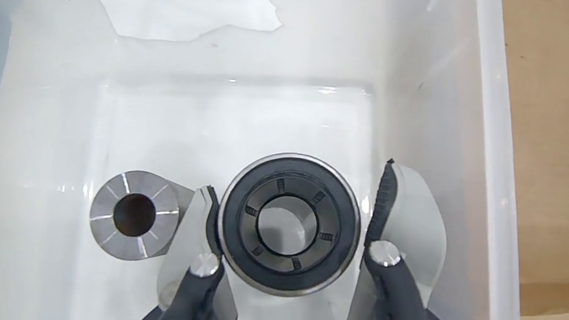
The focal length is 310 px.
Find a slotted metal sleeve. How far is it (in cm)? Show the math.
Location: (101, 227)
Edges: (116, 258), (153, 174)
Apparent size = sqrt((153 - 116)^2 + (258 - 174)^2) = 92 px
Actual size ≈ 3.8 cm
Distance = focal length * actual size / apparent size = 310 * 3.8 / 92 = 12.8 cm
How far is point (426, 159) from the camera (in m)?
0.129
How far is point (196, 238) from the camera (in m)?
0.098
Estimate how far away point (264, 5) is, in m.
0.129
